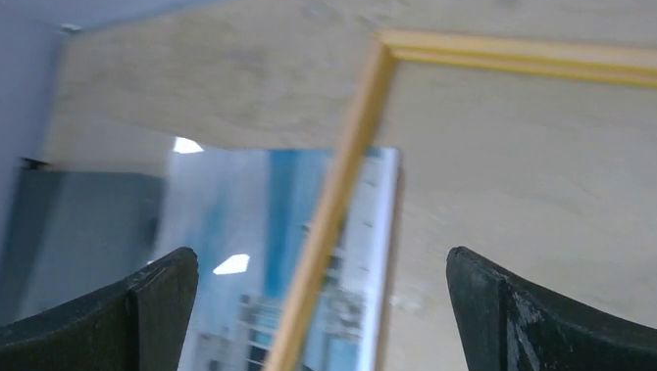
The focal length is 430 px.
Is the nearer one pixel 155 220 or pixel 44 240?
pixel 155 220

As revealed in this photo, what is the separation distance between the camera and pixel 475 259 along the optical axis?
0.126 m

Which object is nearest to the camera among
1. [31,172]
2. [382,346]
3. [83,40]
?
[382,346]

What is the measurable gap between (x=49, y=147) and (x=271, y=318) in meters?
0.516

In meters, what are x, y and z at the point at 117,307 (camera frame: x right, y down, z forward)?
(-0.047, 0.027, 0.092)

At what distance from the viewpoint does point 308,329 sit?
404mm

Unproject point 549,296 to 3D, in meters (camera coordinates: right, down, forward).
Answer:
(0.051, 0.026, 0.096)

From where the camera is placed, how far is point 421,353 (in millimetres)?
356

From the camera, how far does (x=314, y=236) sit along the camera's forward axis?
413 mm

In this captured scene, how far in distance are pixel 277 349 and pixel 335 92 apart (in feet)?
0.874

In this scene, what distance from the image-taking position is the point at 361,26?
45.6 centimetres

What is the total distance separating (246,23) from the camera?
0.536 m

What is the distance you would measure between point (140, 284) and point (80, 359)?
29 mm

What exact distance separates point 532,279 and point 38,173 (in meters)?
0.653

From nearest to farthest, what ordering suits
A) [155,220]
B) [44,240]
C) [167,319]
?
[167,319] < [155,220] < [44,240]

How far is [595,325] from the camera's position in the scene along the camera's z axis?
0.254 feet

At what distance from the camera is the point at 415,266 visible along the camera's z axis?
375 mm

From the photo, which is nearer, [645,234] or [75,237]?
[645,234]

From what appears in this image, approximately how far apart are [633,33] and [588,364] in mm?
362

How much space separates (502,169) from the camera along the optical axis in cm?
35.9

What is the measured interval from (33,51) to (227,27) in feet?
1.382

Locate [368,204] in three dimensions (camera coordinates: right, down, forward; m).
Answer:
(0.037, 0.018, 0.403)
